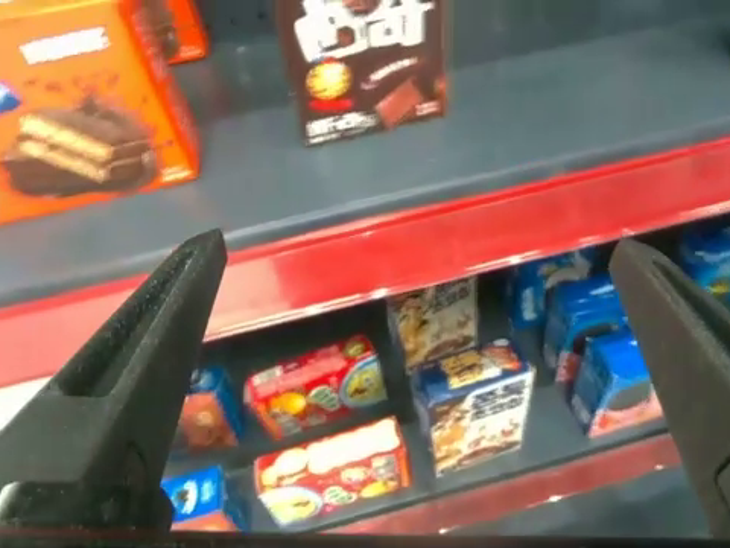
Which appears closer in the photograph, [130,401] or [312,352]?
[130,401]

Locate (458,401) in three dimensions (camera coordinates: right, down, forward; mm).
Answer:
(86, 118, 457)

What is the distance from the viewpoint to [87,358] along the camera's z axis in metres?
0.08

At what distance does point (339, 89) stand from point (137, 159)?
4.57 inches

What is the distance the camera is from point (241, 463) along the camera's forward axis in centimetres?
57.2

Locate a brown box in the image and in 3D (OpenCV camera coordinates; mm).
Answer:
[356,69], at (-5, -111, 273)

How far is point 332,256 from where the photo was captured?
9.88 inches

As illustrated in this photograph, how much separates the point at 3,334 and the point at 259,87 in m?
0.22

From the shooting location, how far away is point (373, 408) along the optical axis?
0.60 meters

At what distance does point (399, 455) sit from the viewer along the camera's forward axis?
0.50 metres

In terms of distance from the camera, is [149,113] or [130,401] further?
[149,113]

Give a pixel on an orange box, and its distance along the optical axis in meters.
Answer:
(28, 114), 0.245 meters

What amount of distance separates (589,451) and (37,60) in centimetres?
59.6

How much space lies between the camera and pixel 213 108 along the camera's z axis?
1.139 ft

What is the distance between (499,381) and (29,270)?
36.9 cm

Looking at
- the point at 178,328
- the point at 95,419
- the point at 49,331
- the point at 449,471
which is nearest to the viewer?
the point at 95,419

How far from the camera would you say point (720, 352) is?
0.09m

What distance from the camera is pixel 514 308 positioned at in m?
0.62

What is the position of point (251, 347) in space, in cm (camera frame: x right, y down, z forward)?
(-14.0, 9.2, 62.0)
